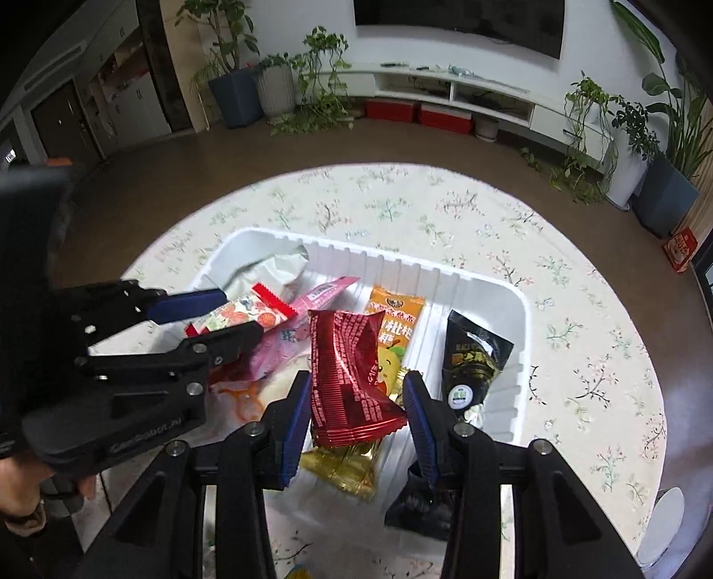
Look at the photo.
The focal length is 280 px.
### Can you estimate how far the spot at pixel (466, 438) is from the spot at pixel (440, 303)? Answer in centimeters. Roughly is fine. Number only.
15

### What is the distance between the spot at pixel (368, 474) and the spot at pixel (252, 274), measured point to point? Answer in centimeters. Roughly is fine. Number only.
16

### What is the distance between the camera and the spot at pixel (252, 274)? Answer in centimeters. Roughly is fine. Number only.
19

### Work out how far the spot at pixel (466, 438) is from the camera's viewpoint. Answer in centimeters. Roughly is fine. Number only.
7

